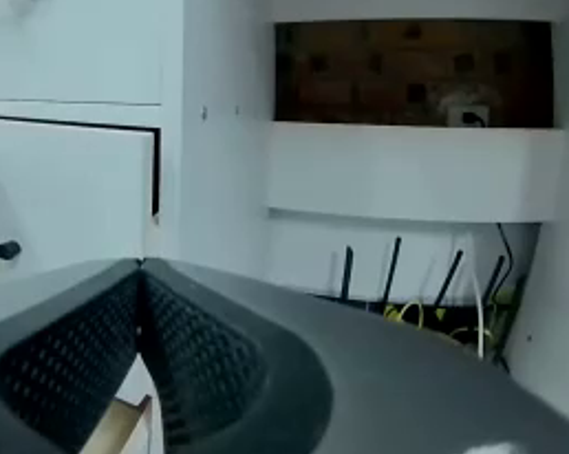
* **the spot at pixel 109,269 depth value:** 9.9cm
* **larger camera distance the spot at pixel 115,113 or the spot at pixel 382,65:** The spot at pixel 382,65
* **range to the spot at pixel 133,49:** 15.0cm
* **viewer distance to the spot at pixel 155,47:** 14.9cm
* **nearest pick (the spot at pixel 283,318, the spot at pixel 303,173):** The spot at pixel 283,318
